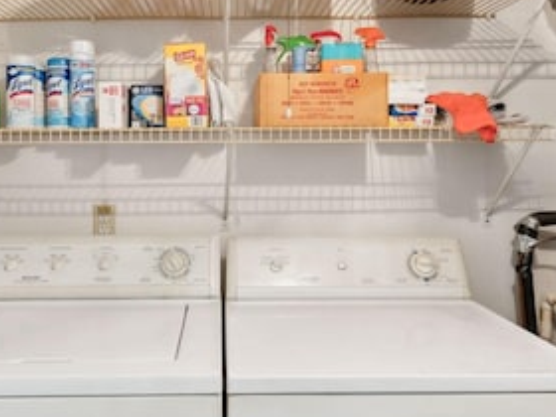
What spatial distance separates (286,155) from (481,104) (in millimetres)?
628

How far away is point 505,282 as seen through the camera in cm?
211

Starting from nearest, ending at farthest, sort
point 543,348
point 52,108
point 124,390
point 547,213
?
1. point 124,390
2. point 543,348
3. point 52,108
4. point 547,213

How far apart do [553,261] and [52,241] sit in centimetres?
167

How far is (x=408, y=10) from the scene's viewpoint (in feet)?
6.52

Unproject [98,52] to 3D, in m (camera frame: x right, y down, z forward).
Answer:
(-0.62, -0.53, 1.97)

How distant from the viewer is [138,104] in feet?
5.74

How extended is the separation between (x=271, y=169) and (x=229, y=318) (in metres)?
0.62

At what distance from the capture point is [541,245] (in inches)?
83.4

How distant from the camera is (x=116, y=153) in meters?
1.99

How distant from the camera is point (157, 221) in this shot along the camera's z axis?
201cm

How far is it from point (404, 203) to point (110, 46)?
1.14 metres

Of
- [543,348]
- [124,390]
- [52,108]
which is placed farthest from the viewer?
[52,108]

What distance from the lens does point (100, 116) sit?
1739 mm

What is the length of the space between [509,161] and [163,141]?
46.1 inches

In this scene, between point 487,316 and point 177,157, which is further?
point 177,157

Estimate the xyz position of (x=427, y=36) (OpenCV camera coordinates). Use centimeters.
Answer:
(50, -58, 206)

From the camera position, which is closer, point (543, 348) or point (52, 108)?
point (543, 348)

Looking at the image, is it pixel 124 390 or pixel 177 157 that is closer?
pixel 124 390

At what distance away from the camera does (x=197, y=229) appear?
202 centimetres

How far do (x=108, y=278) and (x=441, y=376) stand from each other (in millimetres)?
1036

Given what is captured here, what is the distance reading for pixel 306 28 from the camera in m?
2.02

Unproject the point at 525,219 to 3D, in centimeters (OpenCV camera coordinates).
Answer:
(80, 3, 202)
